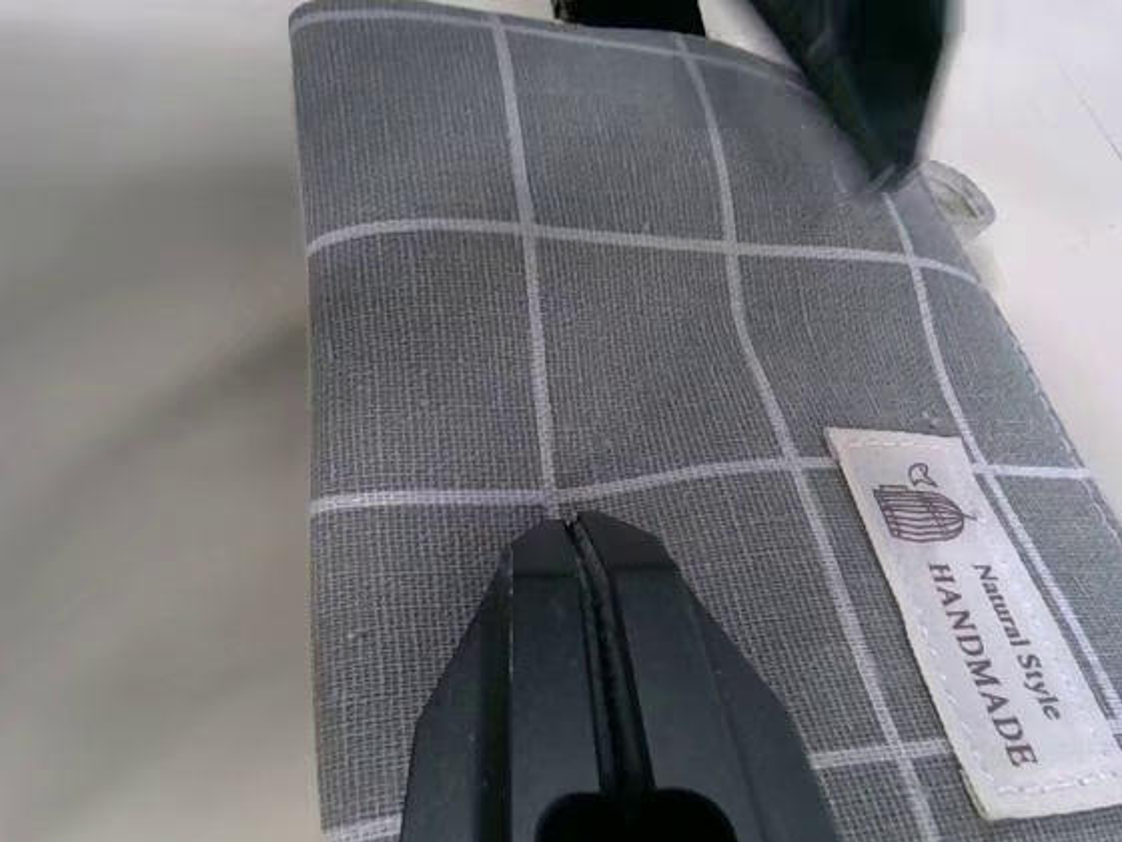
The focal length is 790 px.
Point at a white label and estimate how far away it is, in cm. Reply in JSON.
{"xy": [960, 612], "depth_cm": 10.4}
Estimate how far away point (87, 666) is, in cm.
10.1
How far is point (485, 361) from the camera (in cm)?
11.1
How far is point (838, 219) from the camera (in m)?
0.14
